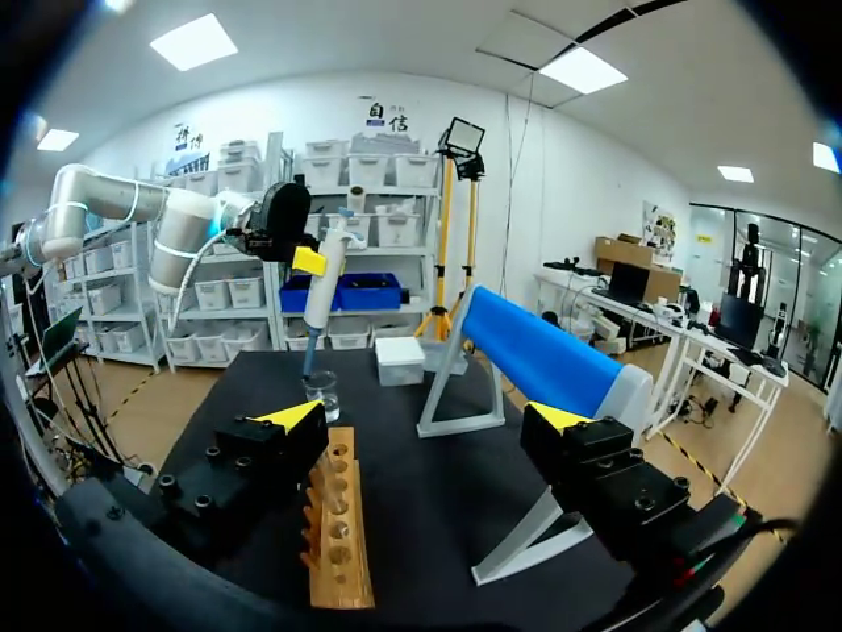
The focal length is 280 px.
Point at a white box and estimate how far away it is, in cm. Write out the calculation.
Position in the image: (399, 354)
Opposite edges: (378, 362), (424, 360)
Size in the image = sqrt((424 - 378)^2 + (362 - 360)^2) = 46 px
True size ≈ 10.2 cm
Depth = focal length * true size / size in the image = 280 * 10.2 / 46 = 62.1 cm
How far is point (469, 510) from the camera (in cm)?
30.0
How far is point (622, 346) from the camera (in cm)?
237.9
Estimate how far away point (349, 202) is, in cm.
156.7
